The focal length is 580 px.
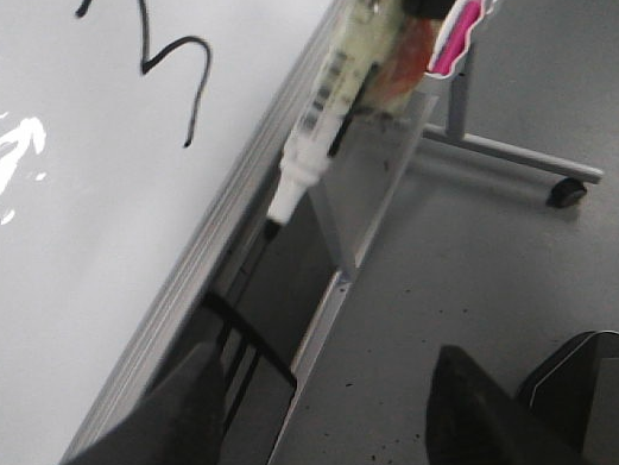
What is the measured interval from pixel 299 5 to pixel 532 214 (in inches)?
37.29

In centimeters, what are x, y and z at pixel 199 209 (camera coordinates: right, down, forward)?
(-5.7, -1.2, 30.2)

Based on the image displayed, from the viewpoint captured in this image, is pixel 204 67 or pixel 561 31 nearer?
pixel 204 67

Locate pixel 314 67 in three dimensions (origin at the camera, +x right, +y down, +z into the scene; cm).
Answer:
(0.3, -10.0, 35.3)

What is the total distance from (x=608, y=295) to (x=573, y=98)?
452 mm

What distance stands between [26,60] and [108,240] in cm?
8.4

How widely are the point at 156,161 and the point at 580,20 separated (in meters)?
1.36

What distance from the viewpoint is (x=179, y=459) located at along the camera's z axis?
8.5 centimetres

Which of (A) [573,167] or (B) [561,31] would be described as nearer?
(A) [573,167]

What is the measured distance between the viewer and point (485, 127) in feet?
4.18

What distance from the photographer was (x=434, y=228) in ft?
3.92

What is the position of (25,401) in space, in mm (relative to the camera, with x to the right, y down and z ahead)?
(-119, 71, 253)

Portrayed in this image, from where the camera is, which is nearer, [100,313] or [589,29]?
[100,313]

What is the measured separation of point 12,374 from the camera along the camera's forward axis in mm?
251

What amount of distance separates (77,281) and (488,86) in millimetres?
1222

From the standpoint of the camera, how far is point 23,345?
0.25 m

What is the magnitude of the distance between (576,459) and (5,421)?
240 mm

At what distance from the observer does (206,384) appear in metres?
0.10

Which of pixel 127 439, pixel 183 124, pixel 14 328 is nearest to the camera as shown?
pixel 127 439

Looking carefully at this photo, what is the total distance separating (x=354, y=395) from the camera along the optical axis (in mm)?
1068

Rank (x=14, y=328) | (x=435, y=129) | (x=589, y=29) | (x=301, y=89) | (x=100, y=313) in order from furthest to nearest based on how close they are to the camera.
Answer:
(x=589, y=29) > (x=435, y=129) > (x=301, y=89) > (x=100, y=313) > (x=14, y=328)

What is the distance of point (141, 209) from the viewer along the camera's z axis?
0.28 meters

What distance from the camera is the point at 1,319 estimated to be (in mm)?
249
